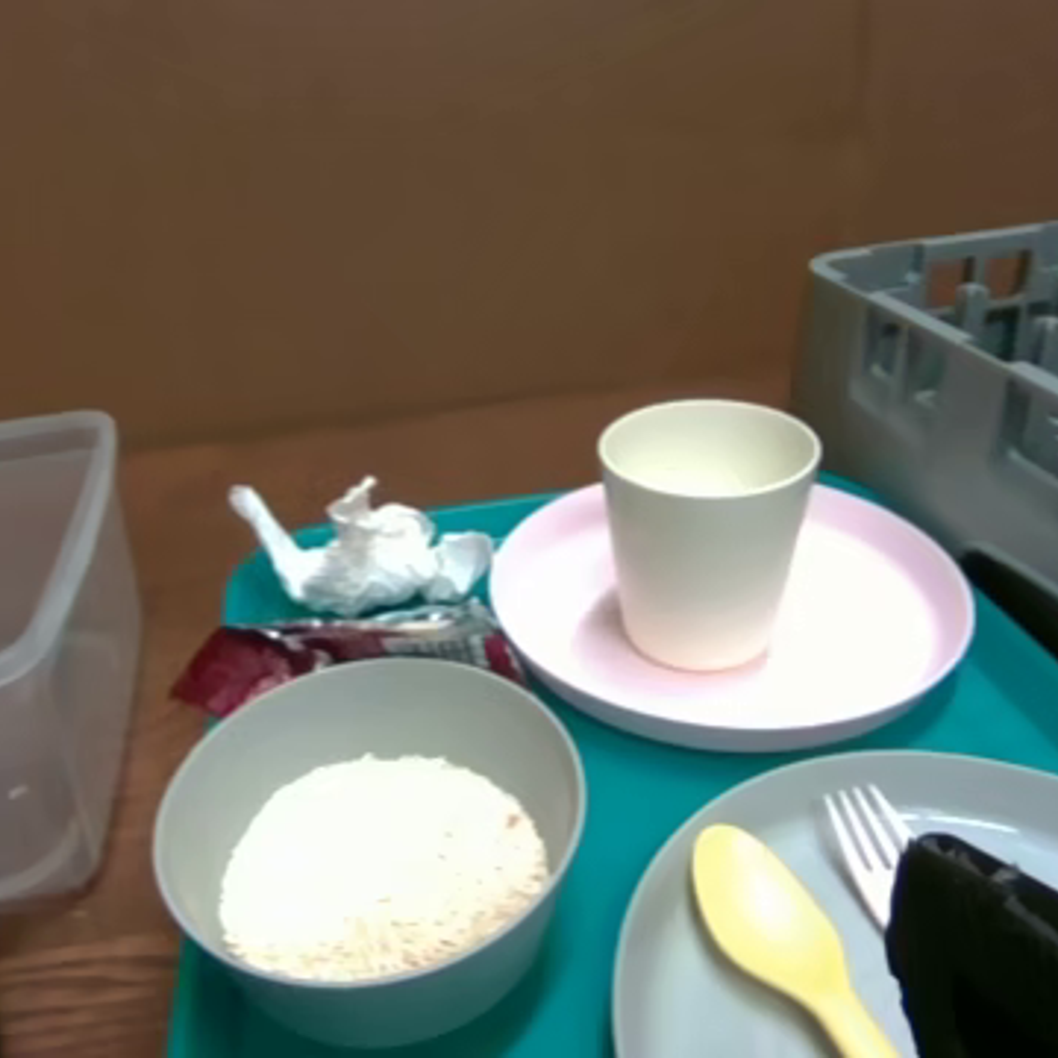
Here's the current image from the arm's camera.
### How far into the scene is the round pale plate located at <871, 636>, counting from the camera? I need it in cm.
About 37.1 centimeters.

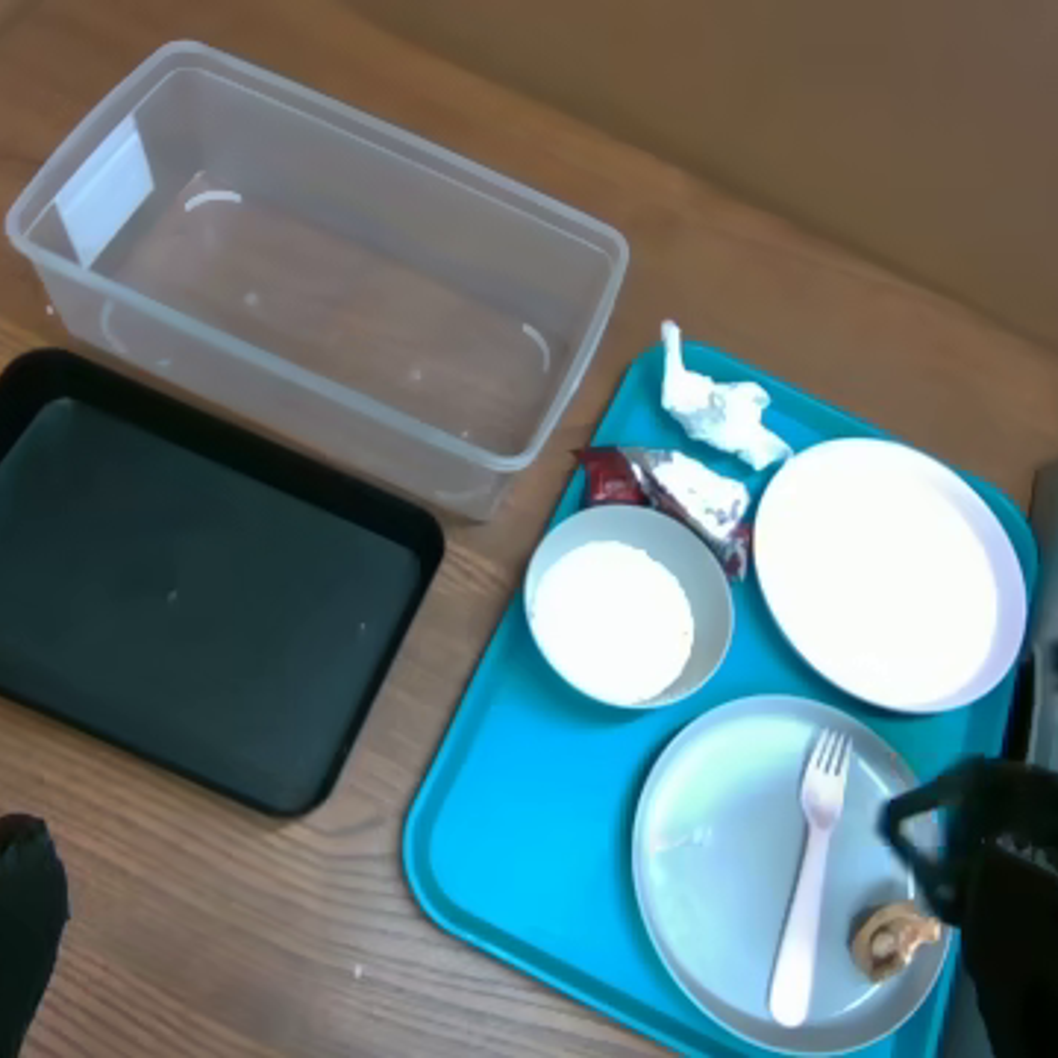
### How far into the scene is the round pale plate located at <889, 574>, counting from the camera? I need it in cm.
About 62.0 centimeters.

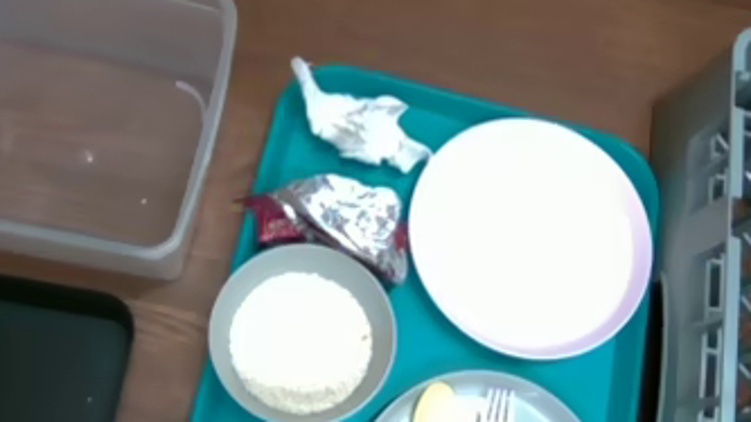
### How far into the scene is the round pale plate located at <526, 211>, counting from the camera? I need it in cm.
About 56.0 centimeters.

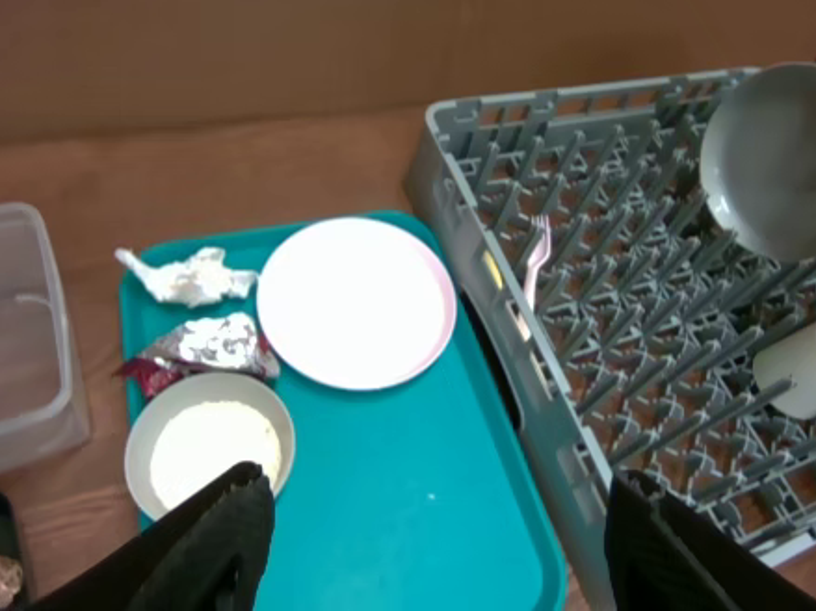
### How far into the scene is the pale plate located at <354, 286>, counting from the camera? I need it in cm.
About 59.4 centimeters.

